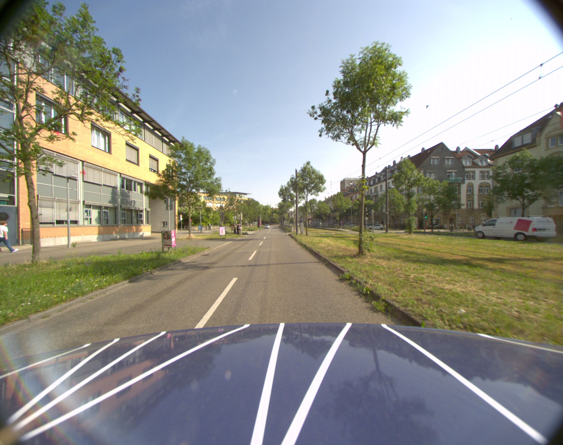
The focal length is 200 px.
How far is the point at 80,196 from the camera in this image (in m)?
15.5

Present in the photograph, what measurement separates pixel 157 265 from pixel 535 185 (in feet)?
105

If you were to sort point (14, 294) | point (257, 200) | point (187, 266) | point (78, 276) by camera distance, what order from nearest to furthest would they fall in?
1. point (14, 294)
2. point (78, 276)
3. point (187, 266)
4. point (257, 200)

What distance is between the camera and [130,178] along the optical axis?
2061cm

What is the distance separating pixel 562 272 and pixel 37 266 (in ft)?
57.3

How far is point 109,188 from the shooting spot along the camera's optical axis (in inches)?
715

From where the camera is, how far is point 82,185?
1572 centimetres

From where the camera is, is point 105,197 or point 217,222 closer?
point 105,197

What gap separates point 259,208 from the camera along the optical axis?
67.2m

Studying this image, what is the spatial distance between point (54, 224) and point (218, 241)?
1119 centimetres

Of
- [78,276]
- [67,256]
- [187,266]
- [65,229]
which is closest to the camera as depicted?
[78,276]

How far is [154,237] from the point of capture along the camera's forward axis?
893 inches

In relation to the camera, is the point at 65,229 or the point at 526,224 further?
the point at 526,224

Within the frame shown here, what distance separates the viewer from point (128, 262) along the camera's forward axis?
27.1ft

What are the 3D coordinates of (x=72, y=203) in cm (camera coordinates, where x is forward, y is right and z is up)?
(1475, -1564, 154)

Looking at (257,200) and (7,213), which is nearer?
(7,213)

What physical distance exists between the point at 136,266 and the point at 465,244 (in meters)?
18.5

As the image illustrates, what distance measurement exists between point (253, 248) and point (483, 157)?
63.8 m

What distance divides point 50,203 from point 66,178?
2196 millimetres

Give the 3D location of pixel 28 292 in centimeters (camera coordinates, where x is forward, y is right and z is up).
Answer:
(470, -603, -160)

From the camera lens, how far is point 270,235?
27.0m

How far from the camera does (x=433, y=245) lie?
13.3 m

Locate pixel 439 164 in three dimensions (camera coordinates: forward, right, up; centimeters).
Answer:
(4728, 3747, 1442)
